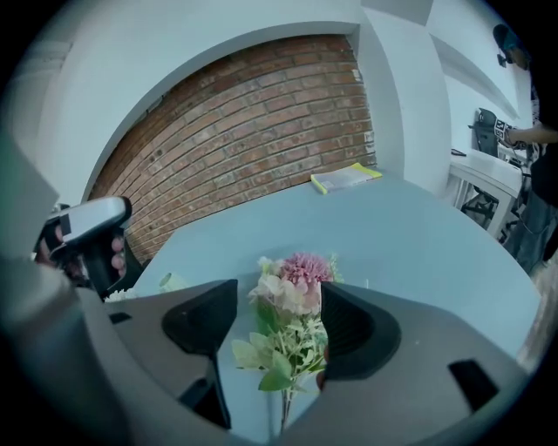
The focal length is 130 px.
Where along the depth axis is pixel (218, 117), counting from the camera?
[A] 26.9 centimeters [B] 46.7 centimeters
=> B
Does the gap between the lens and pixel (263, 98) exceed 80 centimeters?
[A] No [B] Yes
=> A
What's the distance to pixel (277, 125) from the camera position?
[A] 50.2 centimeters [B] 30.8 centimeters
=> A
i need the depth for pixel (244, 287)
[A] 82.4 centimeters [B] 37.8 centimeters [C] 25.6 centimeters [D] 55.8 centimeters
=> C
